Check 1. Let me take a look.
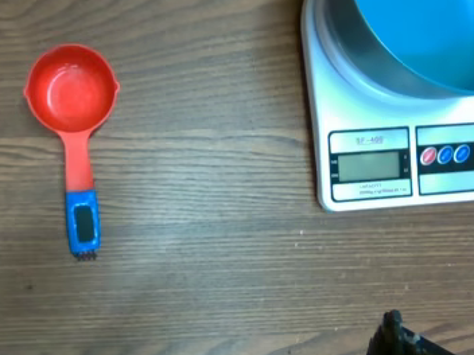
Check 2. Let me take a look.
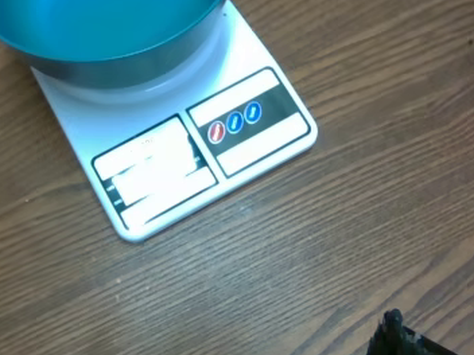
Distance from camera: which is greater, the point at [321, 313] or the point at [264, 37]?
The point at [264, 37]

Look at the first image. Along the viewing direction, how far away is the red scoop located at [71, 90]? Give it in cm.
32 cm

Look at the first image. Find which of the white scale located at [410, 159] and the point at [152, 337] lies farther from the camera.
The white scale located at [410, 159]

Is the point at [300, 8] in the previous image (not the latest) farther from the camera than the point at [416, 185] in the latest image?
Yes

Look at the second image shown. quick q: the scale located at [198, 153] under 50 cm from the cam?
Yes

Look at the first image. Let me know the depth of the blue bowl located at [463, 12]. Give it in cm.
37 cm

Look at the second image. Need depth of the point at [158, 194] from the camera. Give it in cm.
28 cm

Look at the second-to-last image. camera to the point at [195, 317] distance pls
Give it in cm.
33 cm

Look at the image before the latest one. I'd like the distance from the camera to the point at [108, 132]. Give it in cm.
33 cm

